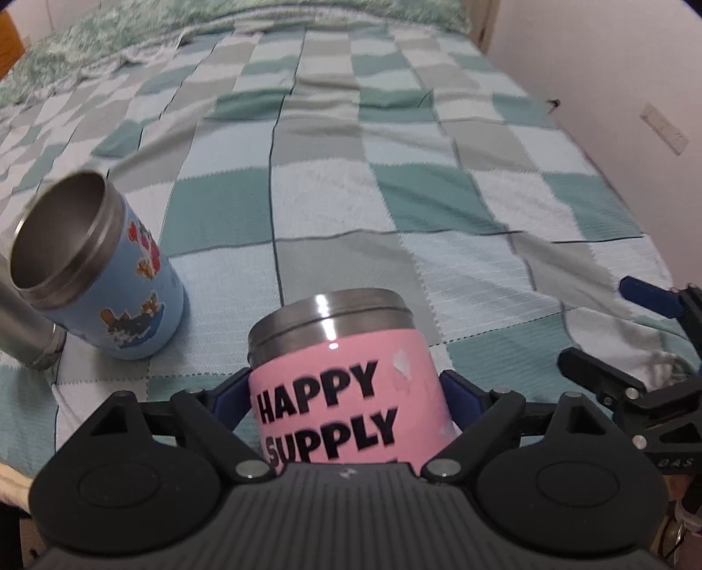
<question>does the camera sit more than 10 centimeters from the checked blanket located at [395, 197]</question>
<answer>yes</answer>
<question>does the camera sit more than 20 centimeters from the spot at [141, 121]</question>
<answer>yes</answer>
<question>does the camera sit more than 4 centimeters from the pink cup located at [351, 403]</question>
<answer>yes</answer>
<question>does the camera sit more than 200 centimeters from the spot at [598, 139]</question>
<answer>no</answer>
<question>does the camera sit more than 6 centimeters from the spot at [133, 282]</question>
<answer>yes</answer>
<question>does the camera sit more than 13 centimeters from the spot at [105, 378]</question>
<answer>yes</answer>
